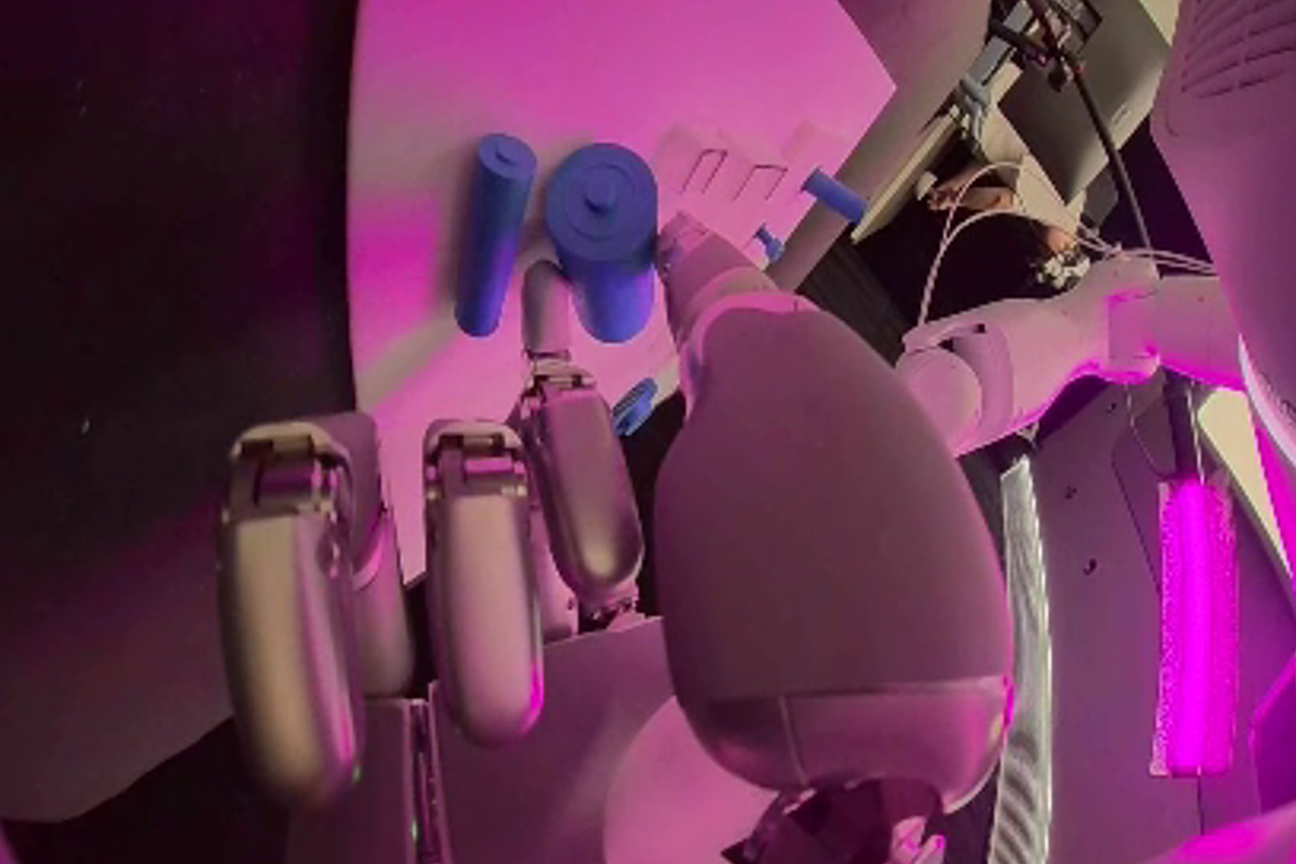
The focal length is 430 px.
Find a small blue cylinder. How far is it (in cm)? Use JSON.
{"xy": [500, 169], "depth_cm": 8.8}
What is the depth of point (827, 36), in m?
0.17
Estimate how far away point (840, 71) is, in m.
0.20
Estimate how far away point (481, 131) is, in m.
0.09
